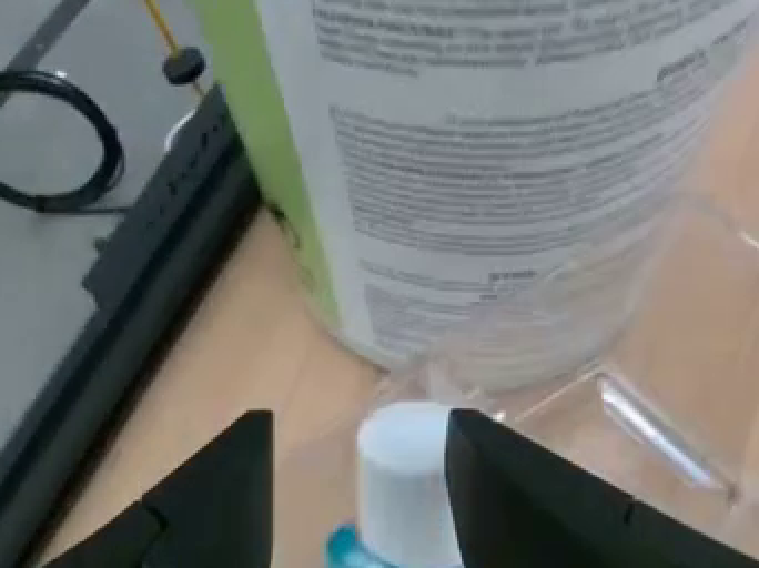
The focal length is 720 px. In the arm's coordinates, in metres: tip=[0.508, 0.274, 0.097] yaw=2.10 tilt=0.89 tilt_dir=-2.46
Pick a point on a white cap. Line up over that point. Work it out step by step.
White cap: pixel (405, 504)
Going straight down, the gripper lands at: (363, 456)
Gap right in the image ≈ 0.006 m
Gap up in the image ≈ -0.007 m
Image right, in the arm's axes = (cos(yaw), sin(yaw)) = (cos(2.10), sin(2.10)) = (-0.505, 0.863)
Image up, in the arm's axes = (-sin(yaw), cos(yaw)) = (-0.863, -0.505)
Move = gap right * image right + gap up * image up = 0.006 * (-0.505, 0.863) + (-0.007) * (-0.863, -0.505) = (0.003, 0.009) m
New position = tip + move = (0.508, 0.274) + (0.003, 0.009) = (0.511, 0.283) m
Length of the move = sqrt(0.003^2 + 0.009^2) = 0.009 m
Lined up to begin with (within 0.02 m)? 0.009 < 0.02, so yes
